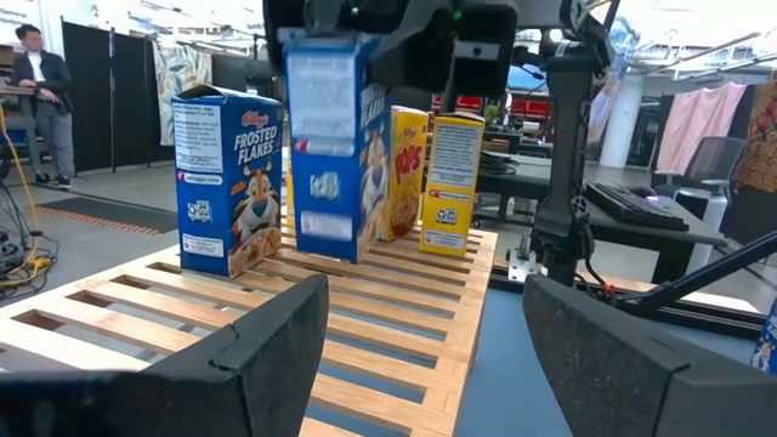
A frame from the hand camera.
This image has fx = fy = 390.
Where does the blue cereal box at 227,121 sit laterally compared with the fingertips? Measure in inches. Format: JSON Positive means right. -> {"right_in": -4.5}
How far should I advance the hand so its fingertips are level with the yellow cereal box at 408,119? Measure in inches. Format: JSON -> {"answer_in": 10.8}
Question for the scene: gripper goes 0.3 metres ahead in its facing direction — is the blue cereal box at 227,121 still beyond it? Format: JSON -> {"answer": false}
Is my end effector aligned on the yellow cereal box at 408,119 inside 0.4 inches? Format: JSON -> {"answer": false}
